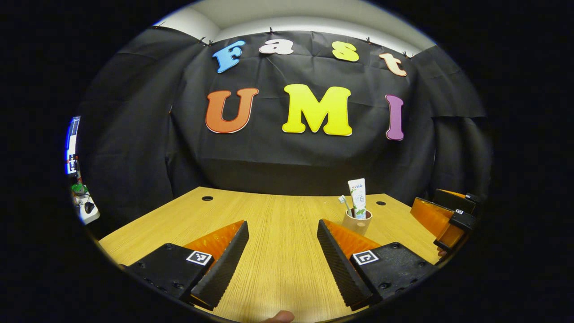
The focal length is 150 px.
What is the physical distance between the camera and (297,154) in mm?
557

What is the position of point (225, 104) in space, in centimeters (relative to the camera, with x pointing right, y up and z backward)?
(-25.3, 28.9, -51.8)

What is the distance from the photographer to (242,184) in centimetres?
59.0

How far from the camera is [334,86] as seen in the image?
19.33 inches

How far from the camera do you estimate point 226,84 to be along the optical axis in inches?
19.63

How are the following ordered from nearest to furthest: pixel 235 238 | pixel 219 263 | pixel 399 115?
pixel 219 263, pixel 235 238, pixel 399 115

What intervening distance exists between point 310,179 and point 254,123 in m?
0.339

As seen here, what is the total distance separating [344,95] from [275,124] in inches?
12.83

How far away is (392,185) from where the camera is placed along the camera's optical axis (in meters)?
0.549

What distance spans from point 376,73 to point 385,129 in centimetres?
36.1

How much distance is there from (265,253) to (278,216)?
0.593 feet

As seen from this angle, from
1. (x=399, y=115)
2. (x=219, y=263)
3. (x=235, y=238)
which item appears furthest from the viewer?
(x=399, y=115)

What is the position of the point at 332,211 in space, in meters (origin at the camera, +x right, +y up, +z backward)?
(0.166, -0.192, -0.469)

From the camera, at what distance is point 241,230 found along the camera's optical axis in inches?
4.52

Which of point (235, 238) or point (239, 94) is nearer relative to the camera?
point (235, 238)

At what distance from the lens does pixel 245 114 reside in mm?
522

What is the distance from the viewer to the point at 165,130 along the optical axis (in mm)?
451

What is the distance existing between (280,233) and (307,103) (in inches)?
20.33

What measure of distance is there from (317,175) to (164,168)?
2.188ft

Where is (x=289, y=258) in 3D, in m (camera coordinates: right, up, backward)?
(0.008, -0.231, -0.251)

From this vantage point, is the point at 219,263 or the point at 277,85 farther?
the point at 277,85

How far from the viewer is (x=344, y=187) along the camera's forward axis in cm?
57.2
